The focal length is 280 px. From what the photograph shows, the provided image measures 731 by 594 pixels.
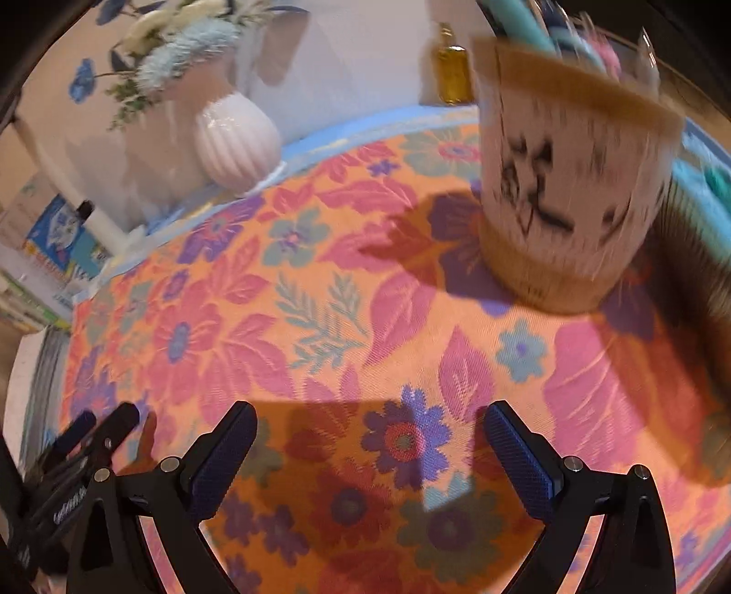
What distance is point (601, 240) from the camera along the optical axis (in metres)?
0.077

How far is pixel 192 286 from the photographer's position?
21.9 centimetres

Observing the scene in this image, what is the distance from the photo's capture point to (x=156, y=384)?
17.8 cm

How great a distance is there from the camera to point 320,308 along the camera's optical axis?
16.7 centimetres

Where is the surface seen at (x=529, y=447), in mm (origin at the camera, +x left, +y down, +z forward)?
(-52, 39, 74)

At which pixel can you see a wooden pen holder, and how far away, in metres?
(571, 183), 0.067 metres

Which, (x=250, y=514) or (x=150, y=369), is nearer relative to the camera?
(x=250, y=514)

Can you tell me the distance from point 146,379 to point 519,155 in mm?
287

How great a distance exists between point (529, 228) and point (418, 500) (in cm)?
12.3

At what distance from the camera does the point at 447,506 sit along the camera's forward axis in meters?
0.099

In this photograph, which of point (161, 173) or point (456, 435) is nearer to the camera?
point (456, 435)

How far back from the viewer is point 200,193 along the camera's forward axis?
1.181 ft

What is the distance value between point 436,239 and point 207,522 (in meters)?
0.226

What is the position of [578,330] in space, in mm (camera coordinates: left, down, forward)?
(-109, 3, 117)

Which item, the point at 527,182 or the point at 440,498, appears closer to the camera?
the point at 527,182

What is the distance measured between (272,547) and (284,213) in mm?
245

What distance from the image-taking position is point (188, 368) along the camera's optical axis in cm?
17.4

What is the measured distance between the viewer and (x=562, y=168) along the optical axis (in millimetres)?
65
